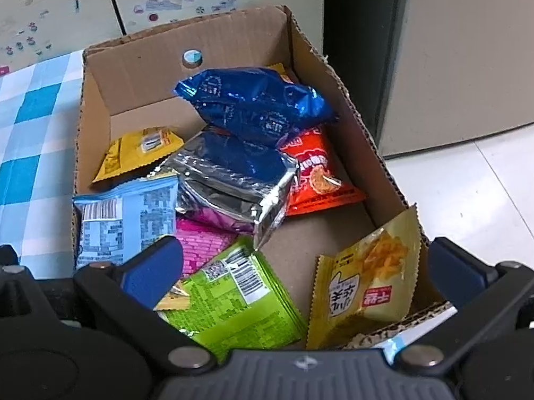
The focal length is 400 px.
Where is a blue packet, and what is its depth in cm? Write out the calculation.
Pixel: (252, 103)
Endpoints: (238, 137), (270, 69)
Apparent size = √((270 − 238)² + (137 − 69)²) = 75 px
Real size ≈ 4.7 cm
Depth = focal length × real size ÷ apparent size = 400 × 4.7 ÷ 75 = 25.1 cm
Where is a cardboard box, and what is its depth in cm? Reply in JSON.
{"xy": [131, 74], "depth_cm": 32.7}
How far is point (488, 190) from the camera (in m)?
0.64
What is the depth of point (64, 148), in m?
0.34
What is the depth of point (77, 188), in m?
0.23
